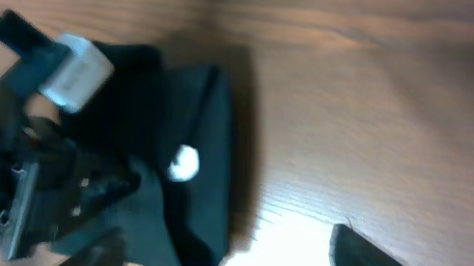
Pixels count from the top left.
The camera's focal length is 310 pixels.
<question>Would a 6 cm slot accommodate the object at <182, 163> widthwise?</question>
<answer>Yes.</answer>
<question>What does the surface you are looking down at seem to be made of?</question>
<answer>It seems to be made of wood.</answer>
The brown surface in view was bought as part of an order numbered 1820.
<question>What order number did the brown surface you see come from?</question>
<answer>Order number 1820.</answer>
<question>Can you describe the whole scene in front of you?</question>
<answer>A brown, wood-like surface fills most of the view, with a glare of light near the bottom. On the left is a dark, folded-looking item with a small white spot on it, partly behind a black and pale gripper part. The picture is blurry, and another dark shape shows at the bottom right edge.</answer>
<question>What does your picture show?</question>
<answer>It shows a blurry view of a dark item with a white spot lying on a brown surface, with black gripper parts at the left edge.</answer>
